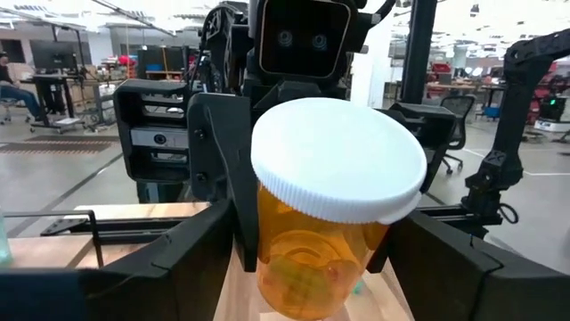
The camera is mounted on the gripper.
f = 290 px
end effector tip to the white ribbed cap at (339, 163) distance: 46 mm.
